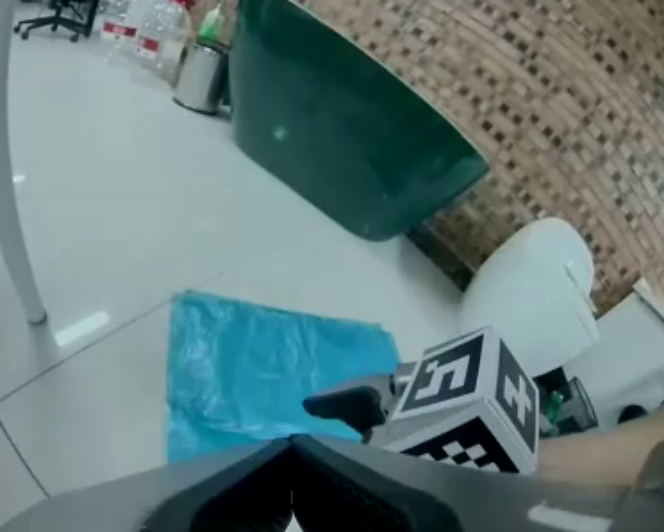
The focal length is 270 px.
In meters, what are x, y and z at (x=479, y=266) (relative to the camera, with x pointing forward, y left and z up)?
(1.341, -0.756, 0.005)

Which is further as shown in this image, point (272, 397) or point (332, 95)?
point (332, 95)

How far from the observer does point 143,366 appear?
12.37 inches

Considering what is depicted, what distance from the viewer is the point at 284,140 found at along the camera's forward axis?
2.928 feet

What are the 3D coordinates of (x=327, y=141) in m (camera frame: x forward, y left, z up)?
(0.843, 0.005, 0.401)

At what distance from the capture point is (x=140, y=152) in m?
0.65

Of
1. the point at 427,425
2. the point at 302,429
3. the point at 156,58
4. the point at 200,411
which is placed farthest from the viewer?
the point at 156,58

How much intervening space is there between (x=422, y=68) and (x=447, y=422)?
1467 millimetres

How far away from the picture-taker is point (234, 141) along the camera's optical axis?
1.04 metres

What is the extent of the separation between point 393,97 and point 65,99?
1125 mm

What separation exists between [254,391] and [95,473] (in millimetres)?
261

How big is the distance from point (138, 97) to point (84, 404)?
4.135 ft

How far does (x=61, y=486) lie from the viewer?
0.487 ft

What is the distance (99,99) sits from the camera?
727 mm

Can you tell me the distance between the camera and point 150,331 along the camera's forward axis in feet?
1.17

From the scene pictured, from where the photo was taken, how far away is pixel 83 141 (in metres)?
0.53

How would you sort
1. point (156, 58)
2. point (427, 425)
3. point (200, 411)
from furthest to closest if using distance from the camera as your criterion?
point (156, 58) → point (200, 411) → point (427, 425)

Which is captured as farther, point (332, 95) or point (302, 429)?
point (332, 95)

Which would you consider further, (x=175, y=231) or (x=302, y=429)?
(x=175, y=231)

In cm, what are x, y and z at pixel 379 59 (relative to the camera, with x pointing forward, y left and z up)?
(117.7, -26.3, 100.5)

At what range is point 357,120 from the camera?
77.5cm

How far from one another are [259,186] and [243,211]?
19.0 centimetres

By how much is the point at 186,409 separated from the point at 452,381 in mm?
349
